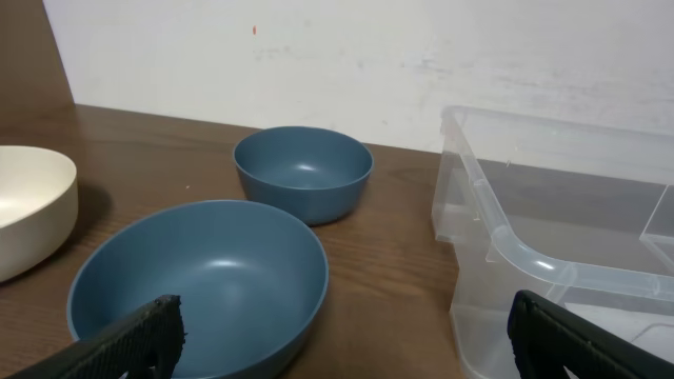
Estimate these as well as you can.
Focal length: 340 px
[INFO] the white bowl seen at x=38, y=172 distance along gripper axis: 10 inches
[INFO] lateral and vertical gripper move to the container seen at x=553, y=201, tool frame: Right: 11 inches / down: 5 inches
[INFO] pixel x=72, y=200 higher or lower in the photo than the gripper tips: Higher
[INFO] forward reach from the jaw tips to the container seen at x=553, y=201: 12 inches
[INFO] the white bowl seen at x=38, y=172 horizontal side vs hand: Left
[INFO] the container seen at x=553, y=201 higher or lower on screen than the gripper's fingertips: Higher
